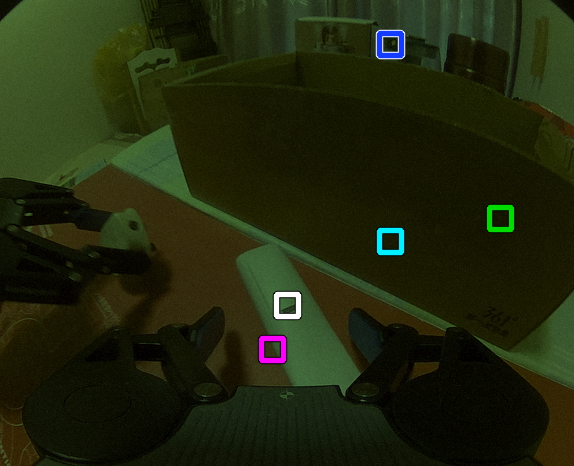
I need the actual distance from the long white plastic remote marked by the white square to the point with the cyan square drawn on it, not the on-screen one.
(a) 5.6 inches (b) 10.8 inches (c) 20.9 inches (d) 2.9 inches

d

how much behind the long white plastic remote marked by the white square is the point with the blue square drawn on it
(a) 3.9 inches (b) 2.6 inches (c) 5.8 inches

c

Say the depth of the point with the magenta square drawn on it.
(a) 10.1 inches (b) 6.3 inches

b

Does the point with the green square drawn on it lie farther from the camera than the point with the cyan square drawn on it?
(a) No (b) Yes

a

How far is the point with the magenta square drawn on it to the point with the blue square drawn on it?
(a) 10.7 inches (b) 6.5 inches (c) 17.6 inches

c

